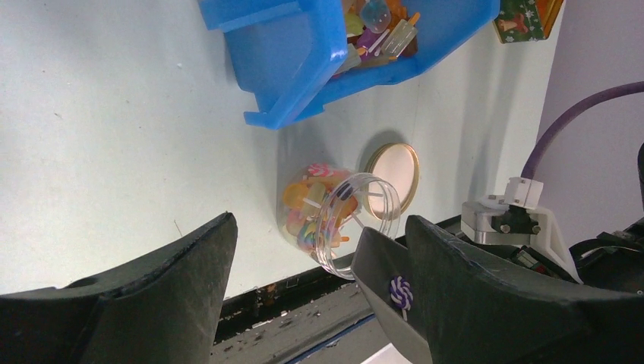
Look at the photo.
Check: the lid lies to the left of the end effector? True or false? False.
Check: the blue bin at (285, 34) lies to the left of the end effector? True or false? True.
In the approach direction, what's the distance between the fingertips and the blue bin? In the gripper's forward direction, the gap from the tips to the blue bin measures 6.8 centimeters.
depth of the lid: The lid appears at a camera distance of 35.4 centimeters.
